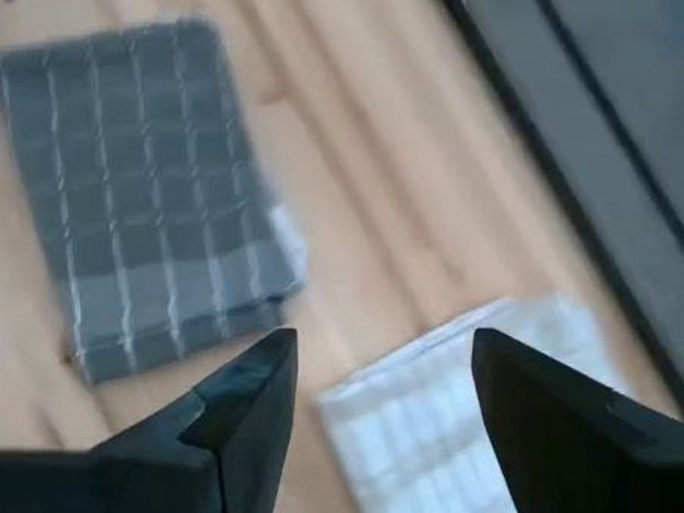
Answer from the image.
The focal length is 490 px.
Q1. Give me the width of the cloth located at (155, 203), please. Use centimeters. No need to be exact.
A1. 16 centimeters

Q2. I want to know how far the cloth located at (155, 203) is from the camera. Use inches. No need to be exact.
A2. 14 inches

